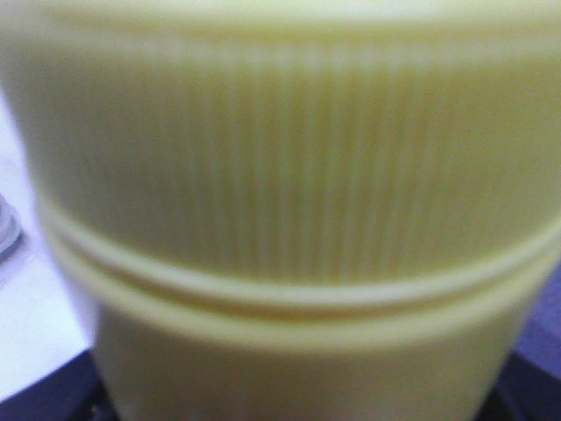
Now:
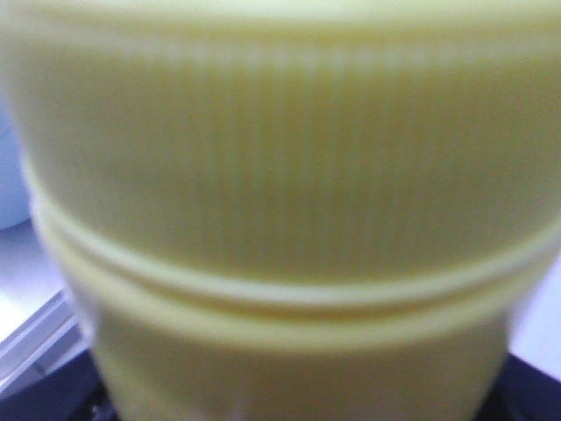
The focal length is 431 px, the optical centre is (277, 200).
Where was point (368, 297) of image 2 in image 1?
moved
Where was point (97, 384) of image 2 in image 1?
on the gripper
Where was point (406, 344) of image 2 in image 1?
on the gripper
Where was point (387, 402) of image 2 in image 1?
on the gripper
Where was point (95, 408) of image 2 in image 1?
on the gripper
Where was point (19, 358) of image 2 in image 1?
out of view
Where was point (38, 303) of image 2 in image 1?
out of view
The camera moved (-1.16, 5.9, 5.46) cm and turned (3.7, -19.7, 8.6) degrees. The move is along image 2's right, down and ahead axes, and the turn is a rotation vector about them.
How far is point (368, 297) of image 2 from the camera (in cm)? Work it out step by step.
Same point in image 1: it moved, so can't triangulate
Depth by eye ≈ 8.2 cm
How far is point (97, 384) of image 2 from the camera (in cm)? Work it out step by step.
Same point in image 1: it moves with the camera, so can't triangulate
Depth by eye ≈ 6.7 cm
